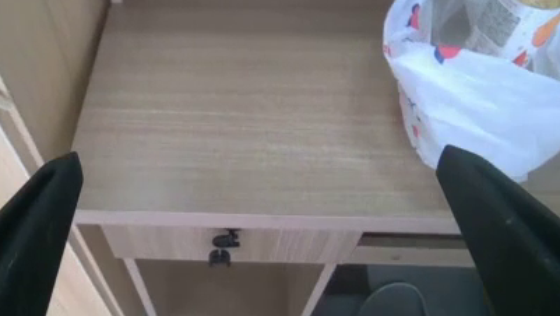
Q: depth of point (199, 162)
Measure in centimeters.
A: 48.1 cm.
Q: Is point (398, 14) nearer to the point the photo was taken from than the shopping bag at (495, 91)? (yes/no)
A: No.
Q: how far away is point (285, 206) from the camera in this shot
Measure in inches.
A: 18.2 in.
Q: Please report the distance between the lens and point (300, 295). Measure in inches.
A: 33.0 in.
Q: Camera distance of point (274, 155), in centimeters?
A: 49.8 cm.
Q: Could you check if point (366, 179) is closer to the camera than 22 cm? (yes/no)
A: No.
